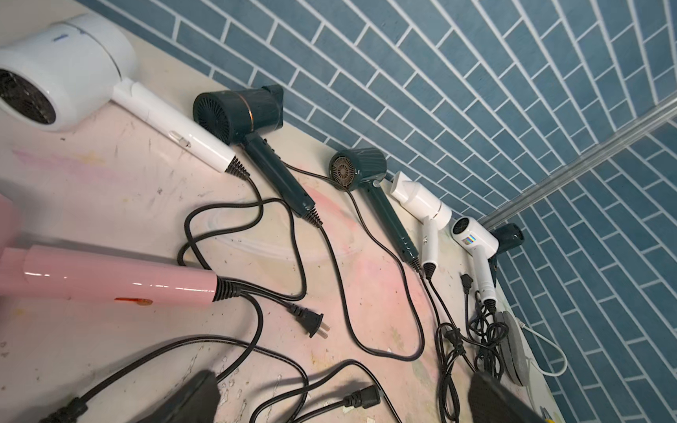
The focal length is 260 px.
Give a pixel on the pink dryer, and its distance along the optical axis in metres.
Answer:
[98,284], 0.193 metres

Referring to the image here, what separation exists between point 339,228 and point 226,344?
0.780 feet

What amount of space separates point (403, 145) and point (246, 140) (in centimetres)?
38.6

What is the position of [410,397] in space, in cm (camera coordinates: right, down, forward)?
(9.7, 23.4, 34.3)

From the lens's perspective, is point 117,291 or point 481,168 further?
point 481,168

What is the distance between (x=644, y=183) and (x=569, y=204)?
145 millimetres

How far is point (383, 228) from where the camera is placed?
1.711 feet

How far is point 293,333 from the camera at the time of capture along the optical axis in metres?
0.29

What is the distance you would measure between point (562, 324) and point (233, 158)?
2.812 feet

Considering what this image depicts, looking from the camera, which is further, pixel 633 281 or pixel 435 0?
pixel 633 281

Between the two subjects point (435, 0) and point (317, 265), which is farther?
point (435, 0)

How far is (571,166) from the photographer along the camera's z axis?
71.3 cm

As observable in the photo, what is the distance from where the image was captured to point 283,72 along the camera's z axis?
0.49 meters

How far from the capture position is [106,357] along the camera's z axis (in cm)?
19.7

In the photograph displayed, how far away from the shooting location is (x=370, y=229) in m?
0.49

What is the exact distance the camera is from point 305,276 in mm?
342

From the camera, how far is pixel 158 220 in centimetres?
27.4

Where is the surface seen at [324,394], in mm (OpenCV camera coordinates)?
(-15, 184, 278)
